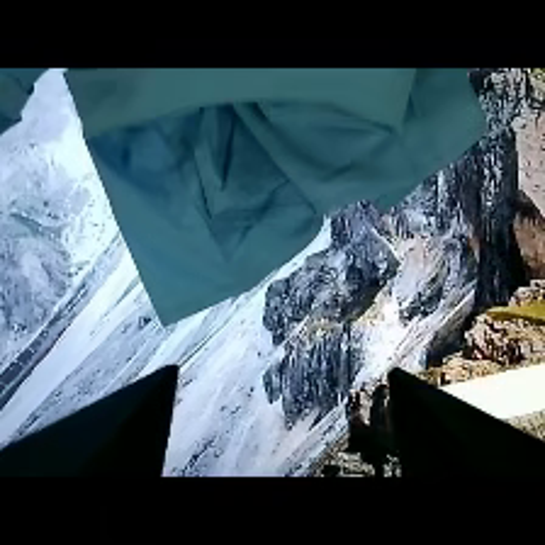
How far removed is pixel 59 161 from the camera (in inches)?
15.52

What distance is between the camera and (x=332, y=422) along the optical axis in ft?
1.38

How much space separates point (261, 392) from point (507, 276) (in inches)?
7.49

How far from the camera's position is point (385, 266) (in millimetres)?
404

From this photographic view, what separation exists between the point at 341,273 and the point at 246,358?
90mm

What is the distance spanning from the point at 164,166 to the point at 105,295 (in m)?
0.10

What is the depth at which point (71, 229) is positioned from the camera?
40.3 cm

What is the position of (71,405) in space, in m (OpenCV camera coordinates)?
(-0.134, 0.091, 0.421)

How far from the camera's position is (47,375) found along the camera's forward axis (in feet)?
1.37

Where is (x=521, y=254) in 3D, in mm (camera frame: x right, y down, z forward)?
(182, -18, 402)

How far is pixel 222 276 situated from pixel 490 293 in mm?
186

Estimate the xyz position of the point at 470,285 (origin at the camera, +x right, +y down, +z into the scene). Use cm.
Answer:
(14.8, 0.4, 40.6)

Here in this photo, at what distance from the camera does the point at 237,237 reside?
0.38m

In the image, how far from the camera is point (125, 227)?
378 millimetres

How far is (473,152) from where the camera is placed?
391mm

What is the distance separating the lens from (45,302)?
0.41 m

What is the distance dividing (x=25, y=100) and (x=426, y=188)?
0.27m

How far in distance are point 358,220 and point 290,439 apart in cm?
16.5
